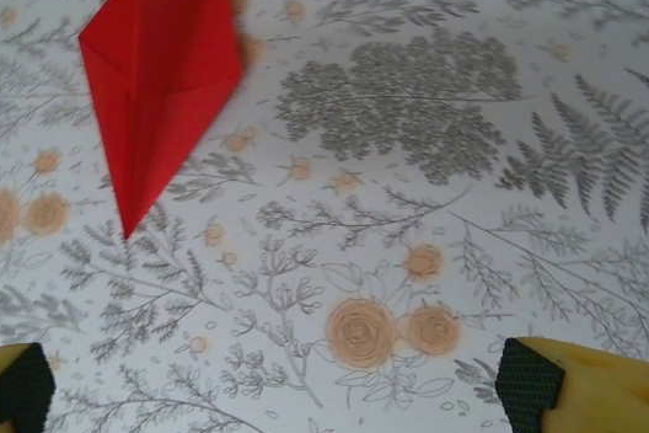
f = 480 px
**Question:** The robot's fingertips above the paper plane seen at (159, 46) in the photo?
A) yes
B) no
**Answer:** B)

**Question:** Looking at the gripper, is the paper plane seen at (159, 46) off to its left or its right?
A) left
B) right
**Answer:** A)

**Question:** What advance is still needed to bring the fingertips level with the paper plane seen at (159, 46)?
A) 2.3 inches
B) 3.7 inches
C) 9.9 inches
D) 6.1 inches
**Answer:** C)

